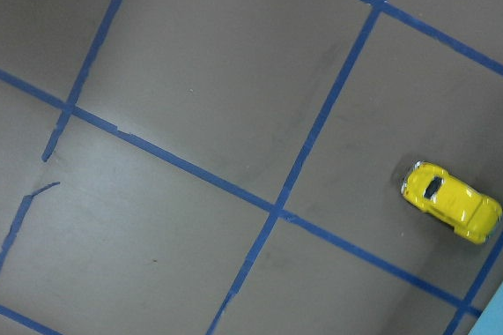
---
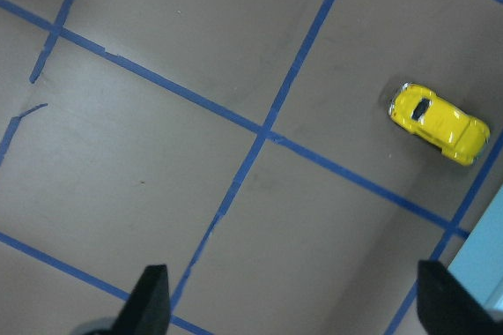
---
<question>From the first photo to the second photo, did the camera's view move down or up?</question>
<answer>down</answer>
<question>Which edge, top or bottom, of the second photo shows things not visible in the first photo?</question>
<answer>bottom</answer>
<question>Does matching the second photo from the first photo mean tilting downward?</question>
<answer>yes</answer>
